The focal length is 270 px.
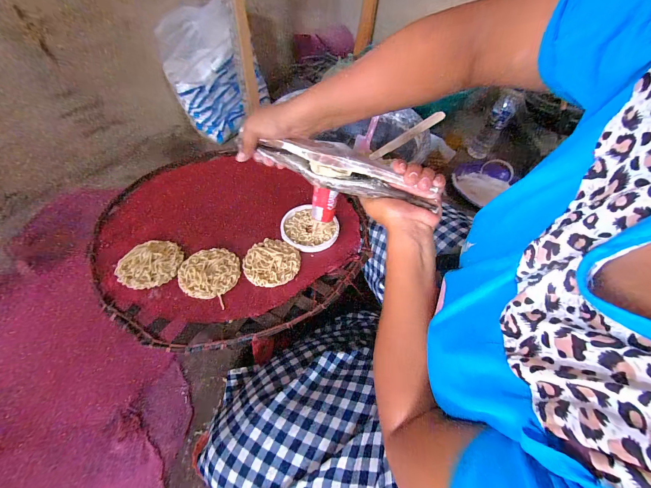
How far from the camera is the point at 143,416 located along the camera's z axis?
443mm

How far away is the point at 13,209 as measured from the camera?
63.7cm

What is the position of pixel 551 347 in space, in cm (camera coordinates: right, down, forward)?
(13.2, 6.1, 16.0)

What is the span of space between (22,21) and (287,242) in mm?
750

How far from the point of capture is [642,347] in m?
0.133

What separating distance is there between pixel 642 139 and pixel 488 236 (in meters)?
0.117

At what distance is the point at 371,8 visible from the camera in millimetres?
1182

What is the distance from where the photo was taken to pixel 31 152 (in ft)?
2.141

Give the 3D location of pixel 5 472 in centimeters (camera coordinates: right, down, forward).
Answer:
(-44.7, 31.9, 38.1)

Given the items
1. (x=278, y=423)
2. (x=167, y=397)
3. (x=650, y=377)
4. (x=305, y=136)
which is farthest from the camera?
(x=167, y=397)

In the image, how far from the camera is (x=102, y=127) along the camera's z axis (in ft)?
2.414

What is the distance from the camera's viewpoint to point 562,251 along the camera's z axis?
178mm

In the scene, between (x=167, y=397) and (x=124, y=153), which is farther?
(x=124, y=153)

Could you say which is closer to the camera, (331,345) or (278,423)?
(278,423)

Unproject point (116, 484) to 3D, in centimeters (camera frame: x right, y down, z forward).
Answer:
(-30.2, 34.7, 39.5)

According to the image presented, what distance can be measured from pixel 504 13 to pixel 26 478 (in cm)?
81.3

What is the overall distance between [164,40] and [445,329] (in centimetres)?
91.0

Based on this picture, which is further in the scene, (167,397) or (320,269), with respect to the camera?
(167,397)

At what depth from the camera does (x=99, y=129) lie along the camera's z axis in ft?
2.404

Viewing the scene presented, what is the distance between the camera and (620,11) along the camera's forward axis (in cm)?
18.7

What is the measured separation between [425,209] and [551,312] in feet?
0.568

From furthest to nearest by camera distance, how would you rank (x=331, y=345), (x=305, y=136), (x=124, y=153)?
1. (x=124, y=153)
2. (x=331, y=345)
3. (x=305, y=136)

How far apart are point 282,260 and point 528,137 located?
2.943 ft
